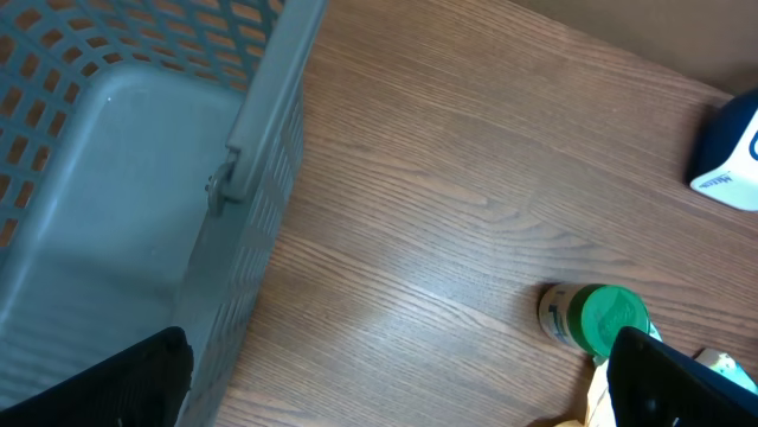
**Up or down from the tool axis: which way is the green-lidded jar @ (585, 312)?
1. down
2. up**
1

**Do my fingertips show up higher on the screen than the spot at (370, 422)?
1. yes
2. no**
1

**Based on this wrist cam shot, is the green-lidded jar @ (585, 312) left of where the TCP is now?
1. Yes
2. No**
2

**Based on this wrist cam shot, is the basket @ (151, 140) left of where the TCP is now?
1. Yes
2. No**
1

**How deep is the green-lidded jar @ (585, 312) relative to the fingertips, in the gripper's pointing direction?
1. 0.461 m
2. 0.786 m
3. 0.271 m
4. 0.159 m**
4

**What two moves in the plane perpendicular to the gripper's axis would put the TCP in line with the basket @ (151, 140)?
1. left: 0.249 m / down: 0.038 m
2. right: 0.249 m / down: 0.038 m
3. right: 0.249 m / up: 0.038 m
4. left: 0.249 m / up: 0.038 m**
1

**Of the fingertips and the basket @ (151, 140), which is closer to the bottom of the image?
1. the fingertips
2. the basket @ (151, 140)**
1

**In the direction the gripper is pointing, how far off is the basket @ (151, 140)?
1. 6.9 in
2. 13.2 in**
2

